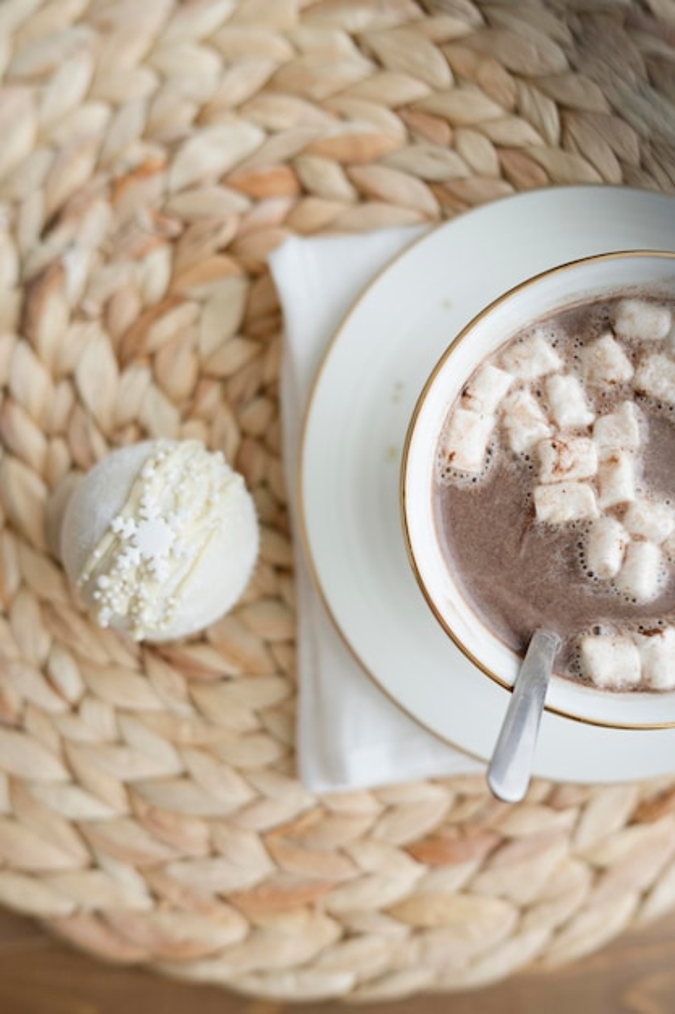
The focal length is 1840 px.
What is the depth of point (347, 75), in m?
0.49
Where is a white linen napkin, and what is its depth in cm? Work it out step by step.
Location: (324, 660)
Edges: (314, 242), (363, 786)
Apparent size = √((363 - 314)² + (786 - 242)²) = 546 px
Actual size ≈ 14.1 cm
Depth = focal length × actual size / apparent size = 1840 × 14.1 / 546 = 47.5 cm
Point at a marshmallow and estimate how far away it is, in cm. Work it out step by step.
Location: (468, 439)
Edges: (462, 470), (473, 412)
Apparent size = √((473 - 462)² + (470 - 412)²) = 59 px
Actual size ≈ 1.4 cm
Depth = focal length × actual size / apparent size = 1840 × 1.4 / 59 = 43.7 cm
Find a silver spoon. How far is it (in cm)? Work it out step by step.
Location: (523, 721)
Edges: (502, 799), (546, 630)
Apparent size = √((546 - 502)² + (799 - 630)²) = 175 px
Actual size ≈ 4.0 cm
Depth = focal length × actual size / apparent size = 1840 × 4.0 / 175 = 42.1 cm
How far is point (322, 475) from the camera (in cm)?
46.8
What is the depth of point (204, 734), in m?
0.49
